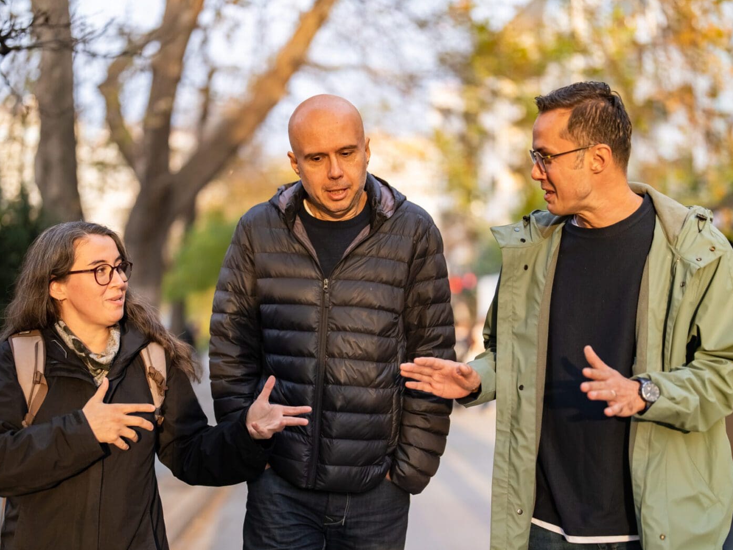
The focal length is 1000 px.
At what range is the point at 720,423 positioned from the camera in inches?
123

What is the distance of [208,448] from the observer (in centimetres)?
336

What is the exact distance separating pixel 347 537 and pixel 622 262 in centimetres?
140

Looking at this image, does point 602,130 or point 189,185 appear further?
point 189,185

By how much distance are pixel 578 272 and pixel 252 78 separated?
13.0m

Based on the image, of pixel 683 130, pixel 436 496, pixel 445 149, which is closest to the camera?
pixel 436 496

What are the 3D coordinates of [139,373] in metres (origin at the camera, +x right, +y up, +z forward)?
(-0.75, -0.33, 3.28)

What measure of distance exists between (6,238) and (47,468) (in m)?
7.95

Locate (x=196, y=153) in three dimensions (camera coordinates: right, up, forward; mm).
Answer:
(-2444, 1739, 14280)

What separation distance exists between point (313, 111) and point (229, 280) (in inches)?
28.0

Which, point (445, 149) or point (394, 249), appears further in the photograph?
point (445, 149)

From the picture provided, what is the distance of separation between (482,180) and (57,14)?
16.4m

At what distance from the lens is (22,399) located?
3047 millimetres

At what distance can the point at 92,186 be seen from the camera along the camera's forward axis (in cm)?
1954

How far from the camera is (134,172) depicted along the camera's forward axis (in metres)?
16.2

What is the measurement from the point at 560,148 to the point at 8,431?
197 cm

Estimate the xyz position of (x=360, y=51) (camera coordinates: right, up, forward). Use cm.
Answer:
(-9, 327, 1463)

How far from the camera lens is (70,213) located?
11.0 meters

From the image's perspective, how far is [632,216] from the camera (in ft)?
10.9

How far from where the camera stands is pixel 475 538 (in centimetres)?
779

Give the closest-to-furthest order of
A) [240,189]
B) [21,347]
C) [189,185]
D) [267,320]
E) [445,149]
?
[21,347], [267,320], [189,185], [445,149], [240,189]

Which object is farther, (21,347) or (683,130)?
(683,130)

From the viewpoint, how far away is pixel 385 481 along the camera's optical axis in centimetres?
369
